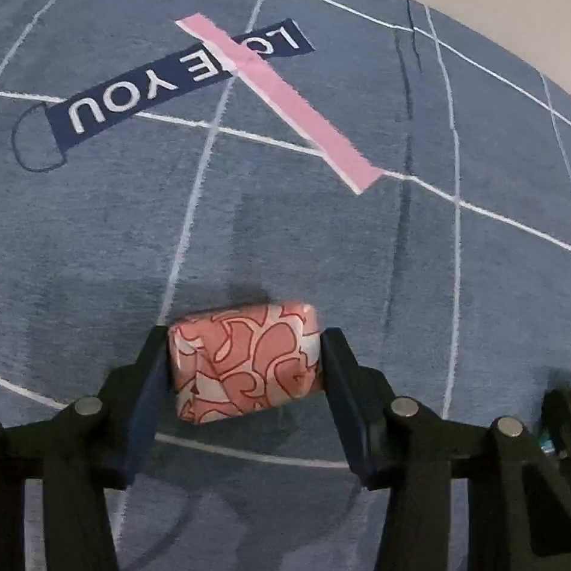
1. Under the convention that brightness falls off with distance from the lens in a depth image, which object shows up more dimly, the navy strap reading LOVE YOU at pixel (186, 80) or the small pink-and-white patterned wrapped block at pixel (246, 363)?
the navy strap reading LOVE YOU
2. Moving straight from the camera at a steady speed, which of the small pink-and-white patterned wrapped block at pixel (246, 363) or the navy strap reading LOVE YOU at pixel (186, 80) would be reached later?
the navy strap reading LOVE YOU
